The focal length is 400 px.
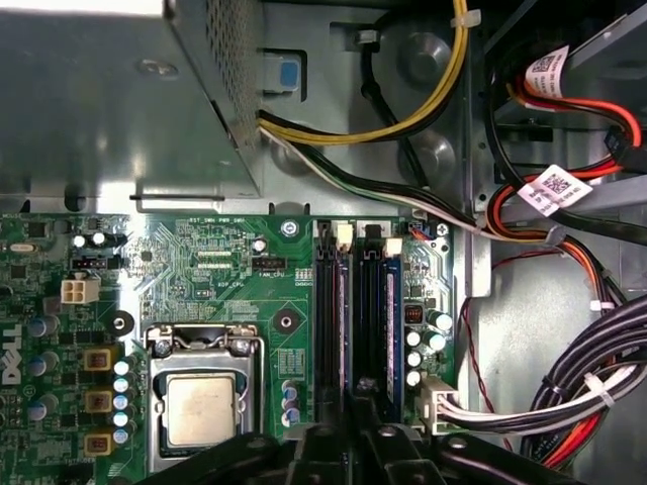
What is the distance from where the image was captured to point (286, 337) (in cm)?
18.5

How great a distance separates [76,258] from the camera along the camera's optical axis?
0.18 meters

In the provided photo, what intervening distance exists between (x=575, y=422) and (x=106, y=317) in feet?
0.63

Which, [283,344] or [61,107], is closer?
[61,107]

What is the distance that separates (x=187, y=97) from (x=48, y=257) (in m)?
0.15

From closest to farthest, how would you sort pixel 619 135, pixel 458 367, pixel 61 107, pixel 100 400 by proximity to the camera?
pixel 61 107 → pixel 619 135 → pixel 100 400 → pixel 458 367

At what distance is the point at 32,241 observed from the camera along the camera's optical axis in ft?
0.58

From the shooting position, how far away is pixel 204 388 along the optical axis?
0.18m

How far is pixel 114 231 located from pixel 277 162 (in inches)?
3.21

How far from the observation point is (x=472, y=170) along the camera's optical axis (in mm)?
200

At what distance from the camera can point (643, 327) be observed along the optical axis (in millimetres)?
137

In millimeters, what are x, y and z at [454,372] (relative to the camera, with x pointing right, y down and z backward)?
(65, 62, -198)

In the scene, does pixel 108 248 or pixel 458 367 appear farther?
pixel 458 367

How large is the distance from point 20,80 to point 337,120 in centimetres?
15.3

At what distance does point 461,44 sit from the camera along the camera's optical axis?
0.433ft

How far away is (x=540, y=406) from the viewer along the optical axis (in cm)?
15.1

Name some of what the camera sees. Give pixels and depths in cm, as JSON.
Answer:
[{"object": "green motherboard", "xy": [222, 263], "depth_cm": 18.4}, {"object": "grey power supply", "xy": [101, 91], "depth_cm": 6.6}, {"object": "processor socket", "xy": [200, 409], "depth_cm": 17.6}]

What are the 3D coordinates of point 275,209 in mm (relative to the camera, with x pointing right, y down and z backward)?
(-23, -19, -195)
